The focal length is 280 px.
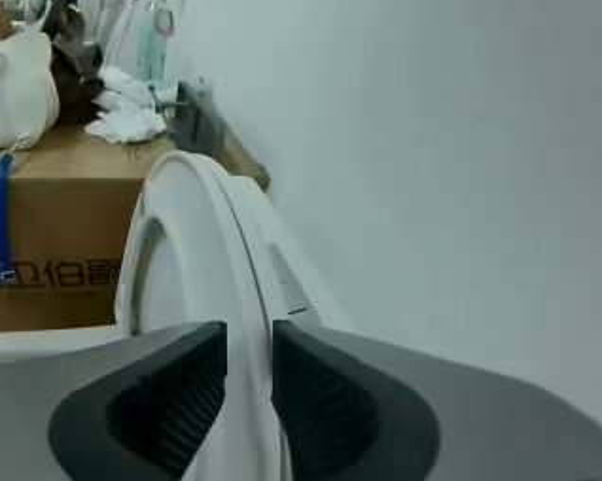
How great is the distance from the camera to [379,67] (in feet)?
1.019

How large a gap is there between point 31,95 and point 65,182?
0.171 meters

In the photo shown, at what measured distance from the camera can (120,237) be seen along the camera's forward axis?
480mm

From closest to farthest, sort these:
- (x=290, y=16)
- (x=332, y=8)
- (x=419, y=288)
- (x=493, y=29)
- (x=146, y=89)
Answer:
(x=493, y=29) < (x=419, y=288) < (x=332, y=8) < (x=290, y=16) < (x=146, y=89)

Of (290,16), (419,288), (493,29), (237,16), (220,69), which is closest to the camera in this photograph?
(493,29)

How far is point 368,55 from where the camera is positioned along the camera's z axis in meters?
0.320

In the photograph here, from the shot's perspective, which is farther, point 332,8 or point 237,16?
point 237,16

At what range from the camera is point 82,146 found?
410 mm

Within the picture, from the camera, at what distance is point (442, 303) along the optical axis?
0.931ft

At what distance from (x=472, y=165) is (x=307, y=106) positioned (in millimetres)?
279

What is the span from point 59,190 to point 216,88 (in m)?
0.603

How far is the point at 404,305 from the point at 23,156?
23.54 inches

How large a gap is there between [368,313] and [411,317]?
6.4 cm

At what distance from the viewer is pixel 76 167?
0.365m

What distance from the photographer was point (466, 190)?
254mm

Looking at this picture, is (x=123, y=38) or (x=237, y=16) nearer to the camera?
(x=237, y=16)

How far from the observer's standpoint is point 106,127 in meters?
0.463

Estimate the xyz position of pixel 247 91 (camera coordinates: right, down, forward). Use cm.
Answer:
(-12.0, -34.8, 60.2)

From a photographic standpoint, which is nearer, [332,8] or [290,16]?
[332,8]

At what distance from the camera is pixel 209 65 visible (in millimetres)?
832

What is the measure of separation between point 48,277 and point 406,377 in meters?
0.649

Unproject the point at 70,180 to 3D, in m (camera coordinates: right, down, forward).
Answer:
(-0.351, -0.078, 0.345)

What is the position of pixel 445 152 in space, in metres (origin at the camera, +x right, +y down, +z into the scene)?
(0.145, -0.081, 0.266)
